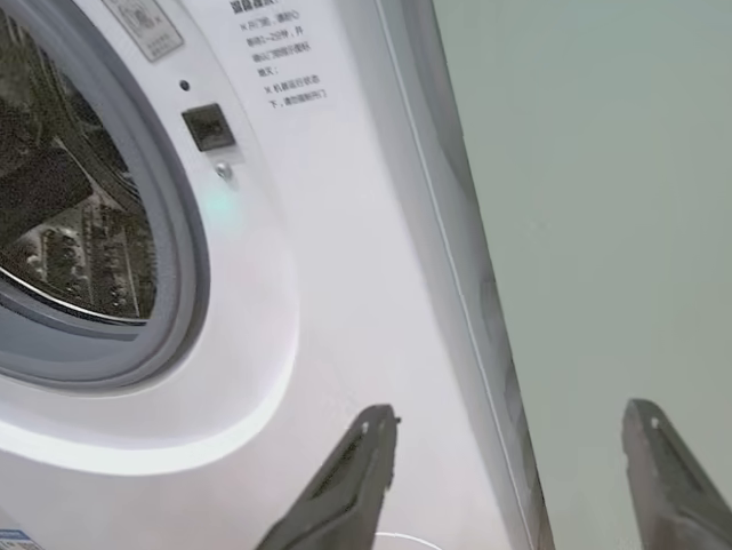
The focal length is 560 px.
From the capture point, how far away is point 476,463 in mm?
394

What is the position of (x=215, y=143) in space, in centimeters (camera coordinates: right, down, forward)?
(-7.9, -7.0, 33.7)

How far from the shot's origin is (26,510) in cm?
62.5

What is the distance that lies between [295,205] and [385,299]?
7.2cm

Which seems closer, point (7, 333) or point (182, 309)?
point (182, 309)

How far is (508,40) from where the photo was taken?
0.815 ft

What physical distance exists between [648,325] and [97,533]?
58.5 cm

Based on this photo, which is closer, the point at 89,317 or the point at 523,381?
the point at 523,381

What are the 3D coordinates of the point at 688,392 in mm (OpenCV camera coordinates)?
(200, 74, 313)

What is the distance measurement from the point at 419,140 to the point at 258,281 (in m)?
0.149

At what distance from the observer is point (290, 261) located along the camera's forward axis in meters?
0.358

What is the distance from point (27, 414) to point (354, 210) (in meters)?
0.402

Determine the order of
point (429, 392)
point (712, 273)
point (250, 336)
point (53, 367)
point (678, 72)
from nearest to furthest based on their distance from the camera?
1. point (678, 72)
2. point (712, 273)
3. point (429, 392)
4. point (250, 336)
5. point (53, 367)

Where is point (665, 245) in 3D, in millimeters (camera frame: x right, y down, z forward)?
(156, -17, 271)

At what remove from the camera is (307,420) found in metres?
0.419

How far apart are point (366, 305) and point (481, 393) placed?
0.337 ft

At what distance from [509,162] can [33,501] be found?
1.924ft

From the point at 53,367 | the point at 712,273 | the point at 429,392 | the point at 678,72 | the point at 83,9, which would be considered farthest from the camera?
the point at 53,367

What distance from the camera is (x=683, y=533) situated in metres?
0.064

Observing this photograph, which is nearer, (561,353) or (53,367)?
(561,353)

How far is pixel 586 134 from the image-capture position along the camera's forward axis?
257 millimetres

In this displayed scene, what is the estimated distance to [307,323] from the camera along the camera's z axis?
0.366 meters

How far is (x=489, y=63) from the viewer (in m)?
0.256
